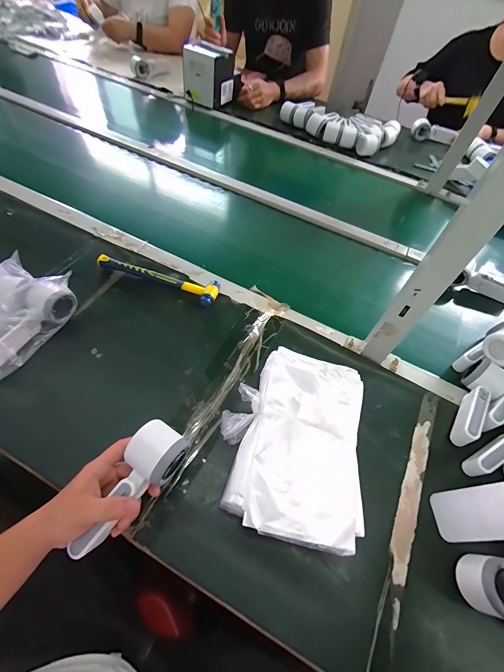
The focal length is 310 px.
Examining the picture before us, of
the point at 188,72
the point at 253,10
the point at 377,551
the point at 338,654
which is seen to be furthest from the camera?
the point at 253,10

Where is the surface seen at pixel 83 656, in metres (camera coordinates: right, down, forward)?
(-0.227, 0.431, 0.422)

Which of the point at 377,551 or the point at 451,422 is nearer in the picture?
the point at 377,551

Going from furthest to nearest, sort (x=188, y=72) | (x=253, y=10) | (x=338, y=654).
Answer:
1. (x=253, y=10)
2. (x=188, y=72)
3. (x=338, y=654)

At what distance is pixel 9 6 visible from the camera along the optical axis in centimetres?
137.5

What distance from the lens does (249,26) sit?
126.5 centimetres

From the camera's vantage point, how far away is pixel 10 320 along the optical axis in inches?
18.69

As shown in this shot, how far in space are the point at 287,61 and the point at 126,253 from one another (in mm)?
1213

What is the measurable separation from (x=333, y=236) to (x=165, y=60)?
3.430 ft

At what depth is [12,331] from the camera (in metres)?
0.481

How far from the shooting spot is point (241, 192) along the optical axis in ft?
2.857

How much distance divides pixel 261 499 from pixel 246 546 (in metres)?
0.071

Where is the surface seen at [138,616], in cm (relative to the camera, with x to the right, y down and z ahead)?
(-16.7, 41.1, 46.0)

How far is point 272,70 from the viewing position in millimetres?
1339

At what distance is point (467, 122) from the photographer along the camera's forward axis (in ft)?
2.699

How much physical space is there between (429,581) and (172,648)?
37.5cm

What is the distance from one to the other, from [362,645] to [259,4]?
1.821m

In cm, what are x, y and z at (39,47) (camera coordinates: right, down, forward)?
(-85.5, -116.4, 126.5)

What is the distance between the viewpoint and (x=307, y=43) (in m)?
1.227

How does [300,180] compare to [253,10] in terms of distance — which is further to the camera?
[300,180]

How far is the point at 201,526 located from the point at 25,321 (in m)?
0.405

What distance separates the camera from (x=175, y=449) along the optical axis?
1.143 feet
